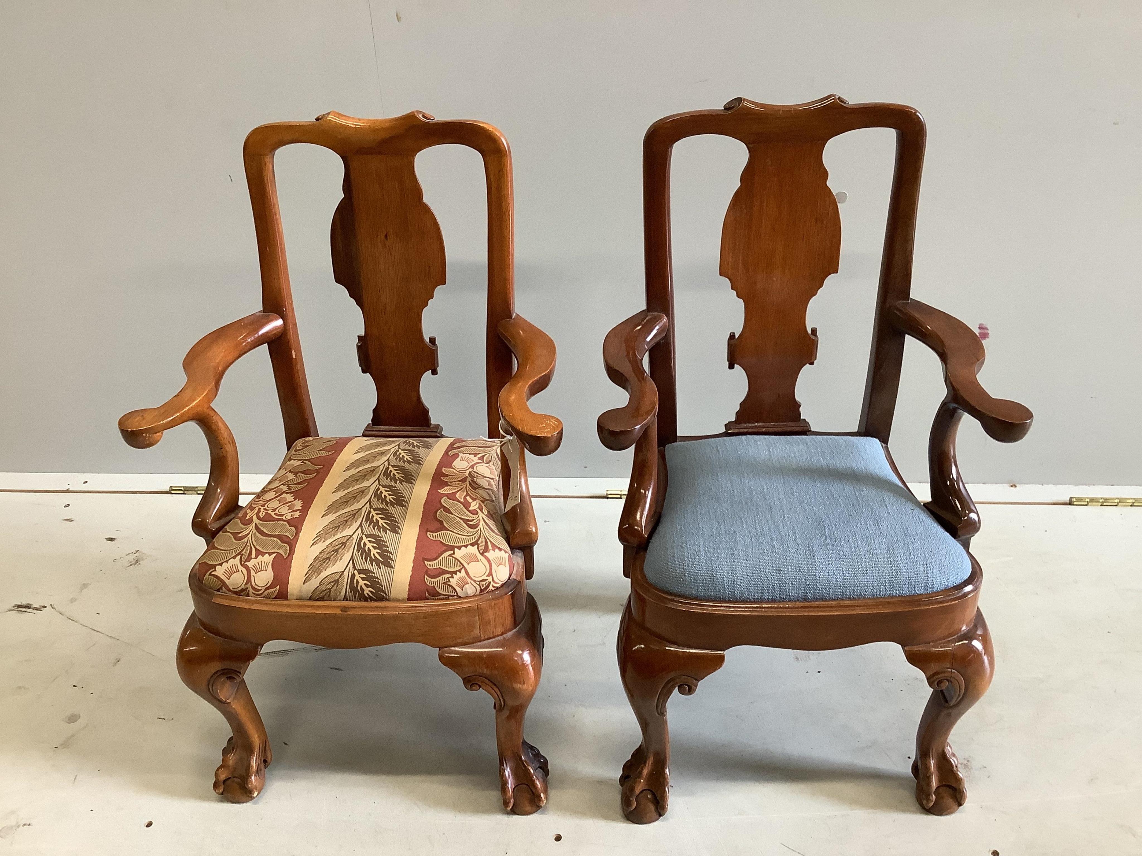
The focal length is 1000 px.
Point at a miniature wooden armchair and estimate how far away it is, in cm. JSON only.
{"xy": [787, 478], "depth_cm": 84.8}
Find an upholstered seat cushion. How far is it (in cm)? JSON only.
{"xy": [369, 524], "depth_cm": 81.2}
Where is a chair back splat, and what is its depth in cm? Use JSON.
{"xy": [783, 252], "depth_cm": 92.2}
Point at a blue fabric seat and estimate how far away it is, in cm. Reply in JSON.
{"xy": [795, 523], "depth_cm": 79.0}
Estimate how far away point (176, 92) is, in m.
1.151
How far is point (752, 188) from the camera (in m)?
0.902
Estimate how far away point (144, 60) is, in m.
1.137
